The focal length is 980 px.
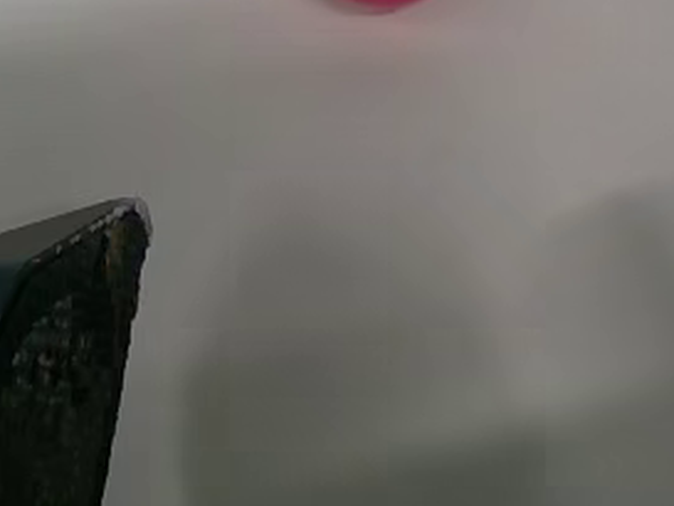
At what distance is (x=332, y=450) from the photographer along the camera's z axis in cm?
11.0

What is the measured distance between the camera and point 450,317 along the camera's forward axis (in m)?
0.12

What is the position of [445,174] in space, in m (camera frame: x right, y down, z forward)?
(0.014, -0.010, 0.127)

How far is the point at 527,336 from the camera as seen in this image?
0.12 meters

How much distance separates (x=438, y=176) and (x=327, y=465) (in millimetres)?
40

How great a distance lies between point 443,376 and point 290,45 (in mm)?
51

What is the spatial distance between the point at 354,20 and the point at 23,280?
78mm

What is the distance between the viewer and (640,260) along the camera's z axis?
0.12m

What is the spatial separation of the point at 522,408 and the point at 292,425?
2.6 centimetres

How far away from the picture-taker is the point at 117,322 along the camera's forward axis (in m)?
0.09

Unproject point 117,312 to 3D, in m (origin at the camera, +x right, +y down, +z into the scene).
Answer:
(-0.021, 0.005, 0.094)

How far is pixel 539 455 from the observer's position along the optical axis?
111 mm

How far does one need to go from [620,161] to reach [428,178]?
2.7 cm

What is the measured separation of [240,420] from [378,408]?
0.61 inches

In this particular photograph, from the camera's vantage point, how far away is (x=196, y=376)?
0.11 metres

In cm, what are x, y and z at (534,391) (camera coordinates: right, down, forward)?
(2.3, 1.6, 11.4)

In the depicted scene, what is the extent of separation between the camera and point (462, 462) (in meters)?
0.11

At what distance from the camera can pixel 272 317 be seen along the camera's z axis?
115mm
